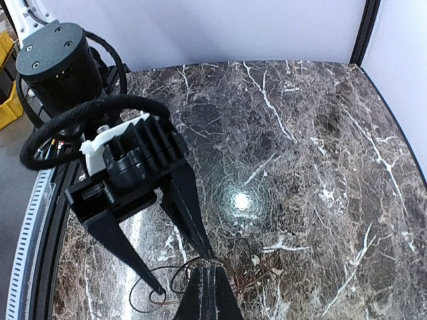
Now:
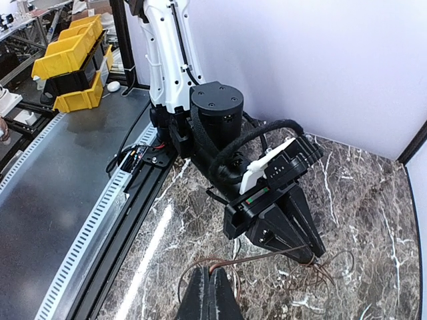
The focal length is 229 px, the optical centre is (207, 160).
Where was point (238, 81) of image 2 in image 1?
[143, 34]
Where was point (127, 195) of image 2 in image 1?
[54, 183]
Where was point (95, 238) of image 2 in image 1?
[32, 239]
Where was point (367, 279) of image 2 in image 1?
[355, 193]
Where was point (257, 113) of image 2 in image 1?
[176, 61]
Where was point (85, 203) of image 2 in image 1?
[19, 208]
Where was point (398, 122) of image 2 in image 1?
[333, 20]
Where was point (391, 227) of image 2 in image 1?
[364, 127]
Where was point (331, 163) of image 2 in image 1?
[269, 81]
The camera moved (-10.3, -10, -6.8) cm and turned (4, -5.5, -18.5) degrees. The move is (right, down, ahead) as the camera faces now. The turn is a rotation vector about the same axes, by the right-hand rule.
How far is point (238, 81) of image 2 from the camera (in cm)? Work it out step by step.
In image 1: (143, 34)
Lens distortion: too large to triangulate
Estimated depth: about 64.9 cm
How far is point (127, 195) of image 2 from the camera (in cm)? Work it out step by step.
In image 1: (54, 183)
Lens distortion: too large to triangulate
Estimated depth: about 50.3 cm
